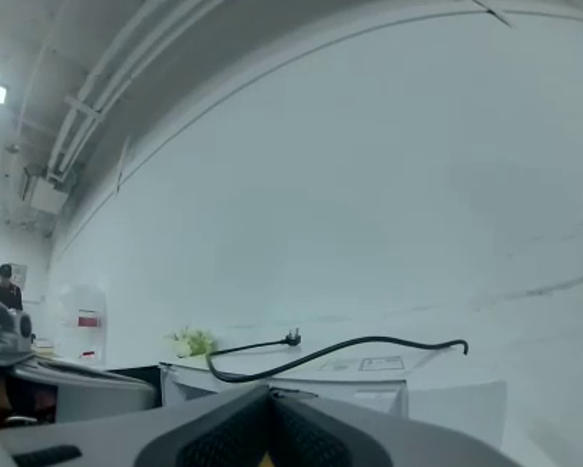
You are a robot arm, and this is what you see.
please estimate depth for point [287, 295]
around 560mm

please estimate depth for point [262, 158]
around 803mm

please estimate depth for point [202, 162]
around 993mm

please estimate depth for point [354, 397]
around 157mm

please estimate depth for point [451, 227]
around 450mm

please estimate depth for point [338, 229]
around 570mm

